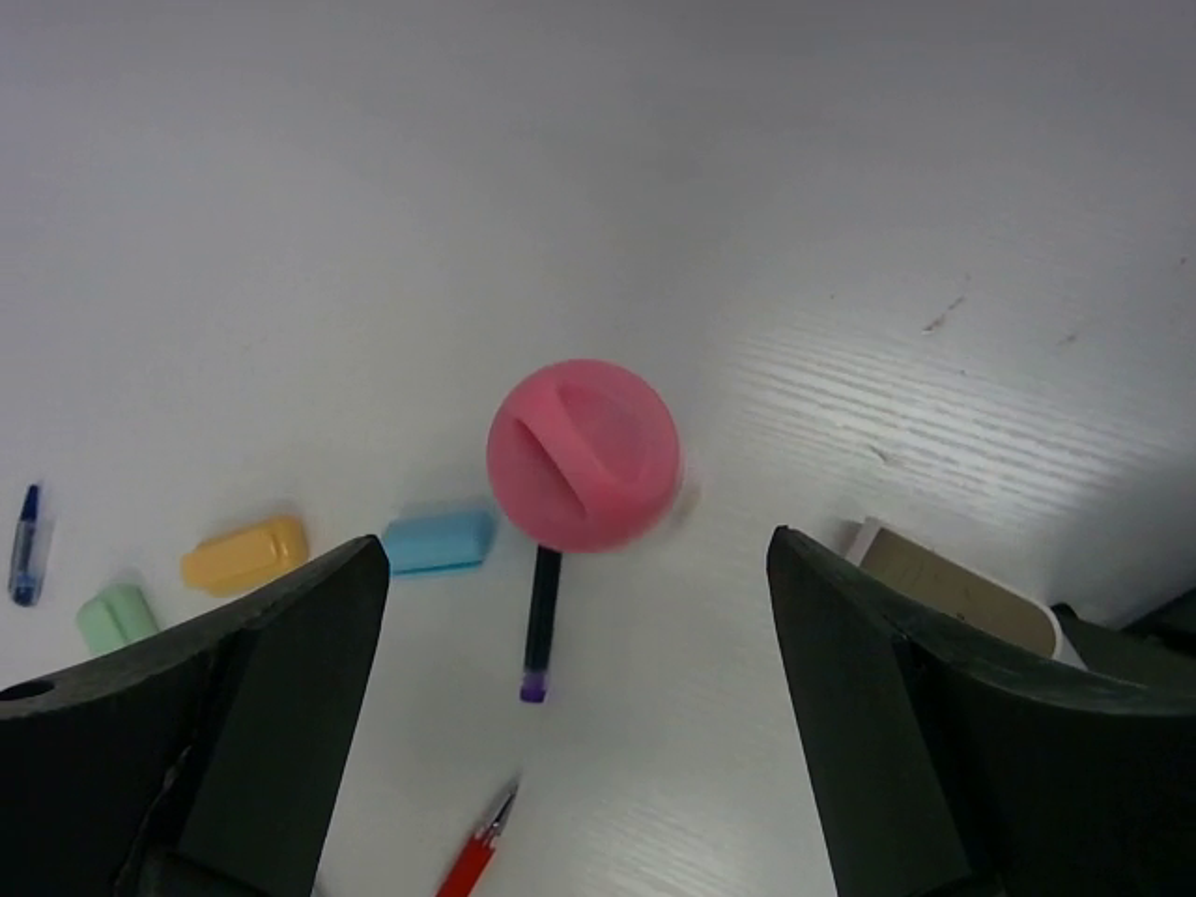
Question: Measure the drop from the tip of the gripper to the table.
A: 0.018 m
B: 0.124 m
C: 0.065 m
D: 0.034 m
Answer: B: 0.124 m

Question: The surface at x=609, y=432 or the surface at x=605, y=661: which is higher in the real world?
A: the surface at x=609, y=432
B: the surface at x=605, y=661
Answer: A: the surface at x=609, y=432

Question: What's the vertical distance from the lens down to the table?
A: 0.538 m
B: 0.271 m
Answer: B: 0.271 m

